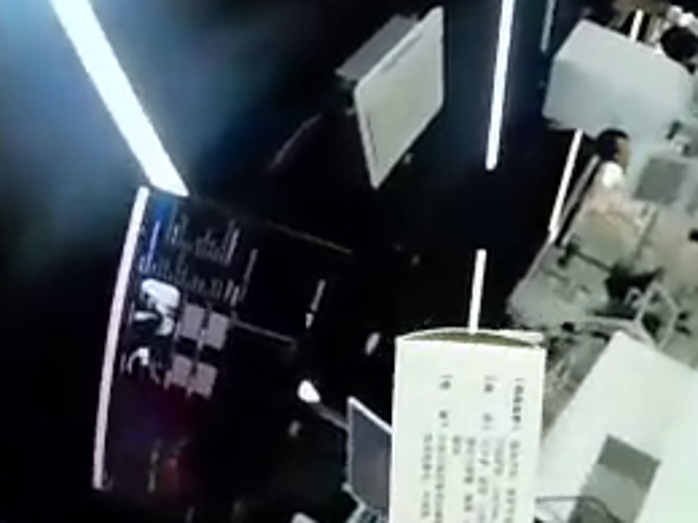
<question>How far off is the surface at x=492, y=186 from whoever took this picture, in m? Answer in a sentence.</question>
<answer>The range from the camera to the surface at x=492, y=186 is 5.081 m.</answer>
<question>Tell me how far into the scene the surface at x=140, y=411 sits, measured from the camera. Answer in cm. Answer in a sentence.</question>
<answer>The distance between the lens and the surface at x=140, y=411 is 94.3 cm.</answer>
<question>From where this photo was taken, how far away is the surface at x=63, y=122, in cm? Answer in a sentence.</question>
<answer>Relative to the camera, the surface at x=63, y=122 sits at a depth of 207.8 cm.</answer>
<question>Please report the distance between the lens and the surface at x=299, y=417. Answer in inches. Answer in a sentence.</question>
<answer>The depth of the surface at x=299, y=417 is 37.3 in.</answer>
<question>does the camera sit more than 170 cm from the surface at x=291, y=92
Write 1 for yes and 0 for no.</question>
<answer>1</answer>
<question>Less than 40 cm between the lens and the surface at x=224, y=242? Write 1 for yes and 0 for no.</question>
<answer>0</answer>
